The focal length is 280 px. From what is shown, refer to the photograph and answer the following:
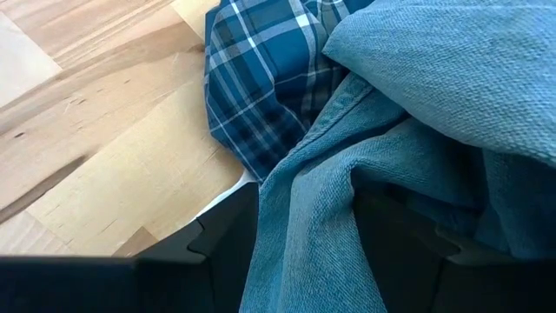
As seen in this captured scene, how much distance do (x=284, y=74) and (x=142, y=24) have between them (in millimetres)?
99

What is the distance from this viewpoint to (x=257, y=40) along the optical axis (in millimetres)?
136

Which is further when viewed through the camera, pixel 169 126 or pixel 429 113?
pixel 169 126

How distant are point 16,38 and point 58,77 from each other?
0.026 m

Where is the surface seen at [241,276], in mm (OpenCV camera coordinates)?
(-11, 35, 83)

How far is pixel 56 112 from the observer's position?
14.4cm

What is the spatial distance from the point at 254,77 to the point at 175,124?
0.201 feet

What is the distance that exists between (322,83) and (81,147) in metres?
0.132

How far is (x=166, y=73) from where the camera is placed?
0.555 feet

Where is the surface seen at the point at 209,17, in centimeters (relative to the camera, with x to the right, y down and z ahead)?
(-4.0, -8.0, 16.0)

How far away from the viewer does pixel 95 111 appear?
151 millimetres

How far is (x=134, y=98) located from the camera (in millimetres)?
160

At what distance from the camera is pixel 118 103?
0.512 feet

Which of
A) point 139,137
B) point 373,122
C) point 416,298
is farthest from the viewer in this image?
point 139,137

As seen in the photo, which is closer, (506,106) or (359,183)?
(506,106)

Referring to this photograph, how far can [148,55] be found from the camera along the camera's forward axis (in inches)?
6.57

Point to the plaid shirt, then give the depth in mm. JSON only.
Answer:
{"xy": [261, 79], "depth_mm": 135}

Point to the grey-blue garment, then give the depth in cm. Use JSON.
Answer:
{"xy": [365, 156], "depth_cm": 10.7}

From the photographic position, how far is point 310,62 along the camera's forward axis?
0.473 ft
